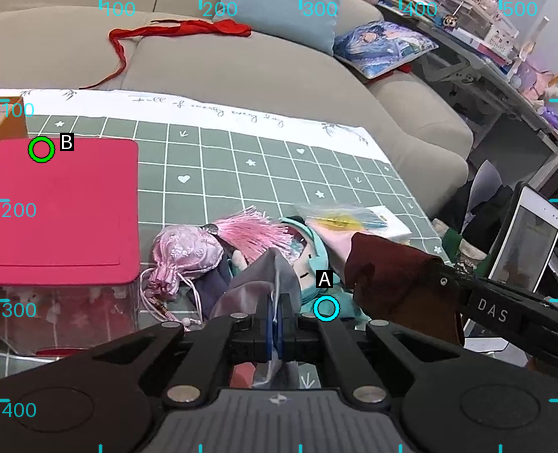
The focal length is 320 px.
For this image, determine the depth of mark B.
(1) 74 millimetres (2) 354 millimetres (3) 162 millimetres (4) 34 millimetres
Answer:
3
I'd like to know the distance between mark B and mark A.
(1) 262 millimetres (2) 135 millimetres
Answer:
1
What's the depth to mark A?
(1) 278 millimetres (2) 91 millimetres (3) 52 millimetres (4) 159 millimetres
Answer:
1
